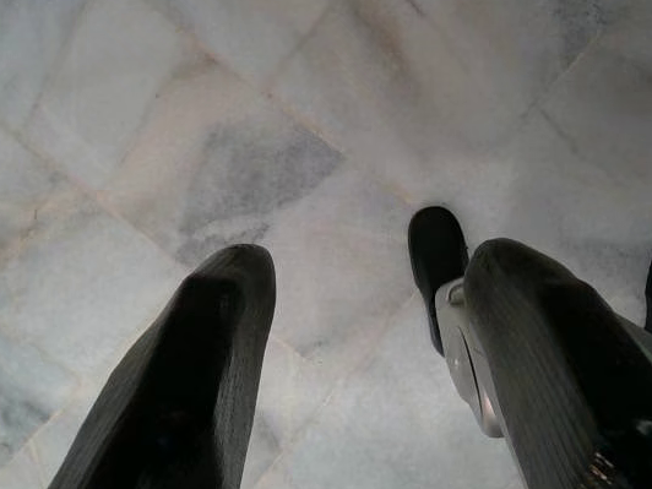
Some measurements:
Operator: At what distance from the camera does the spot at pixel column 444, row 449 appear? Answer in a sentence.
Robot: From the viewpoint of this photo, the spot at pixel column 444, row 449 is 67.5 centimeters away.
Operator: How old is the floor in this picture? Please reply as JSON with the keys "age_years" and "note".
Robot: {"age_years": null, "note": "The floor's age can't be told from the photo."}
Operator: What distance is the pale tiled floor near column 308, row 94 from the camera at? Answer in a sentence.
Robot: From where the picture was taken, the pale tiled floor near column 308, row 94 is about 64.7 centimeters away.
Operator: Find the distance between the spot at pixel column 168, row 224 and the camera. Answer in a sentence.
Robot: The range from the camera to the spot at pixel column 168, row 224 is 69.0 centimeters.
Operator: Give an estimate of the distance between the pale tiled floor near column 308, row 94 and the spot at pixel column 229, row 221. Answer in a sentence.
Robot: Going straight from the pale tiled floor near column 308, row 94 to the spot at pixel column 229, row 221 covers 19.9 centimeters.
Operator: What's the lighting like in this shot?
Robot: Soft and rather dim
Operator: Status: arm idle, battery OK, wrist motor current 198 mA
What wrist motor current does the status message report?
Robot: 198 mA
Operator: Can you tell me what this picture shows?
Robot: Two dark, ridged gripper fingers reach over a pale, marble-like tiled floor, with a black and silvery-grey rounded object partly hidden behind the right one.
